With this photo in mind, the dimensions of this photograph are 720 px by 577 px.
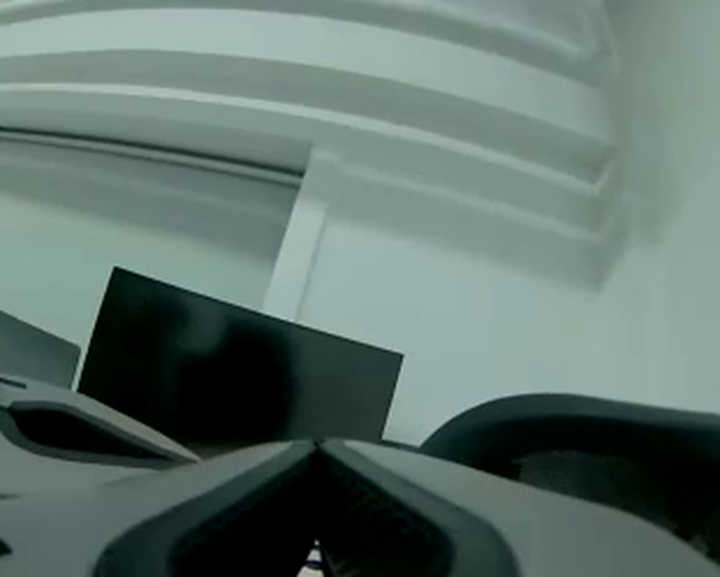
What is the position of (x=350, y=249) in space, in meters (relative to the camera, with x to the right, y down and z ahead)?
(-0.026, -0.116, 1.020)

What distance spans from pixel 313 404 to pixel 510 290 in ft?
2.220

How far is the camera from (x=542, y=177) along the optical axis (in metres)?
1.061

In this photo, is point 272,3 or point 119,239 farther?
point 119,239

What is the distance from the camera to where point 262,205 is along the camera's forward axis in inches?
45.13

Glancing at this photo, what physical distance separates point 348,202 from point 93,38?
39.00 inches

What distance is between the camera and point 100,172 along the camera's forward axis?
3.581ft

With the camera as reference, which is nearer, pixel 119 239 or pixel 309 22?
pixel 309 22

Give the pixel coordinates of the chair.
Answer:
(633,443)

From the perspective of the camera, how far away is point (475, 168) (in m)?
1.041

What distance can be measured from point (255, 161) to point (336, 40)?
496mm

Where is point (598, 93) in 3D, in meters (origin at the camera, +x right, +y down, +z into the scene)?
(0.808, -0.626, 0.965)

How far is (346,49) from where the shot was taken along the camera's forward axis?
2.773ft

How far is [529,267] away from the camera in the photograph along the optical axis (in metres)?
1.051

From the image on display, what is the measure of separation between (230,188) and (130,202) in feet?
1.270

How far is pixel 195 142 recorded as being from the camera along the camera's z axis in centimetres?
108.2

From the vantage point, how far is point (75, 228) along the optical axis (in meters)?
1.048
